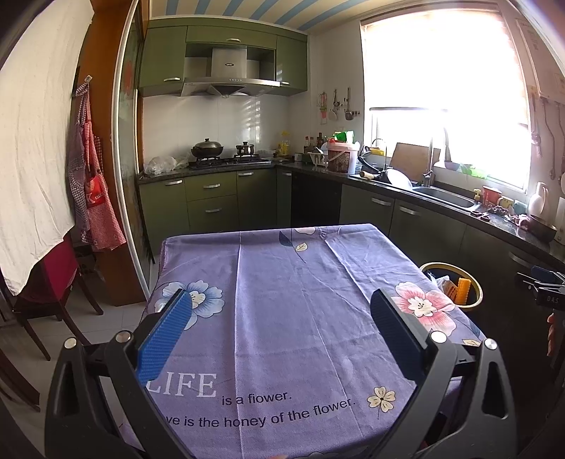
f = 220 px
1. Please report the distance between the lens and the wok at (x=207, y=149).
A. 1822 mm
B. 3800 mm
A
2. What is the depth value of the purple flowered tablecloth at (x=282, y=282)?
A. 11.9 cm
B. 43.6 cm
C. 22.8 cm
B
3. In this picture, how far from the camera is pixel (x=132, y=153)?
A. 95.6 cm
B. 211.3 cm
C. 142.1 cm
C
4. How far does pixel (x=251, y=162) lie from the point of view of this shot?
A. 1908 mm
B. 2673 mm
A
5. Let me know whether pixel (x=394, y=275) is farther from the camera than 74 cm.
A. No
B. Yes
A
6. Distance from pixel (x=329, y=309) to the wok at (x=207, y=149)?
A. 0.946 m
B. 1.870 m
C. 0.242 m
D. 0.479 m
B
